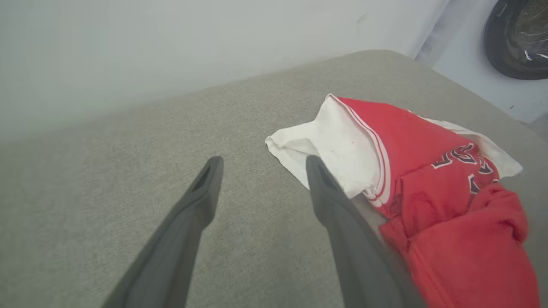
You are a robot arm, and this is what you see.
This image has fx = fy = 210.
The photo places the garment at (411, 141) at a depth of 230 mm.
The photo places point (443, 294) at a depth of 136 mm.
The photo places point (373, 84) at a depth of 402 mm.
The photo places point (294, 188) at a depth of 232 mm.
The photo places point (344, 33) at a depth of 637 mm.
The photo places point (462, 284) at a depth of 135 mm.
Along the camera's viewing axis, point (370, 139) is 232 mm out.
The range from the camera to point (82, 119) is 421 mm.
